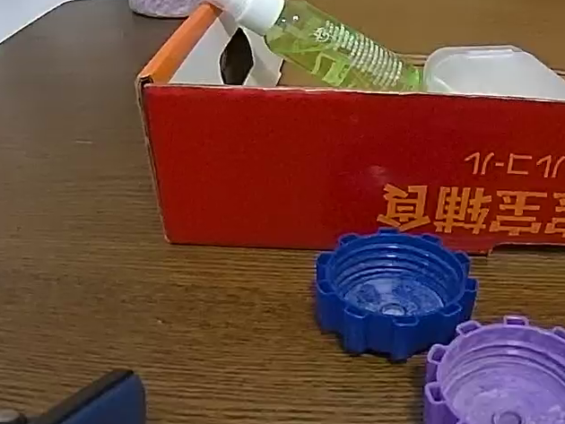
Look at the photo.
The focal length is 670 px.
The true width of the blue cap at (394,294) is 5 cm.
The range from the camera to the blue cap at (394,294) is 23 cm.
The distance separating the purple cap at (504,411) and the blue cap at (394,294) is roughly 6 cm.
